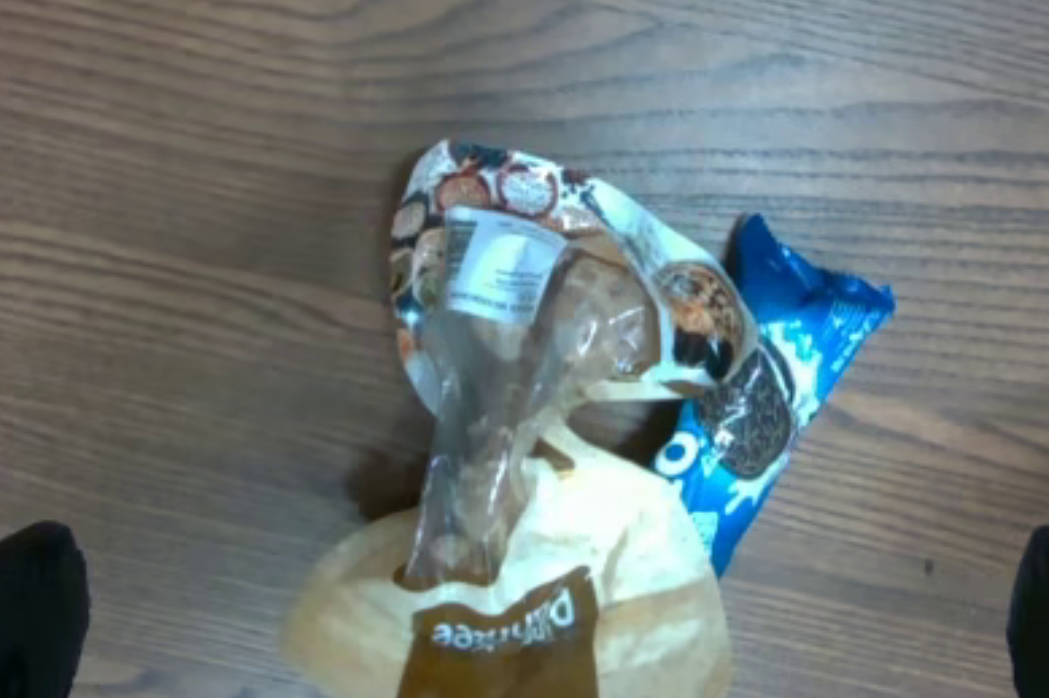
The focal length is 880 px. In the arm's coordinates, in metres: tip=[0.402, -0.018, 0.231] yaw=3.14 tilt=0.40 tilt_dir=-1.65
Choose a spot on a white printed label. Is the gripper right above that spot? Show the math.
White printed label: at (505, 249)
Going straight down, the gripper lands at: (513, 338)
Gap right in the image ≈ -0.003 m
Gap up in the image ≈ 0.028 m
Image right, in the arm's axes = (cos(yaw), sin(yaw)) = (cos(3.14), sin(3.14)) = (-1.000, 0.002)
Image up, in the arm's axes = (-sin(yaw), cos(yaw)) = (-0.002, -1.000)
Move = gap right * image right + gap up * image up = -0.003 * (-1.000, 0.002) + 0.028 * (-0.002, -1.000) = (0.003, -0.028) m
Goal = tip + move = (0.402, -0.018) + (0.003, -0.028) = (0.405, -0.046) m
Distance to move = sqrt(0.003^2 + (-0.028)^2) = 0.028 m
Lined up (within 0.02 m)? 0.028 >= 0.02, so no
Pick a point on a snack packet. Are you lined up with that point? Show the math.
Snack packet: at (505, 623)
Going straight down, the gripper lands at: (513, 338)
Gap right in the image ≈ -0.002 m
Gap up in the image ≈ -0.095 m
Image right, in the arm's axes = (cos(yaw), sin(yaw)) = (cos(3.14), sin(3.14)) = (-1.000, 0.002)
Image up, in the arm's axes = (-sin(yaw), cos(yaw)) = (-0.002, -1.000)
Move = gap right * image right + gap up * image up = -0.002 * (-1.000, 0.002) + (-0.095) * (-0.002, -1.000) = (0.002, 0.095) m
Goal = tip + move = (0.402, -0.018) + (0.002, 0.095) = (0.404, 0.077) m
Distance to move = sqrt(0.002^2 + 0.095^2) = 0.095 m
Lined up (within 0.02 m)? 0.095 >= 0.02, so no
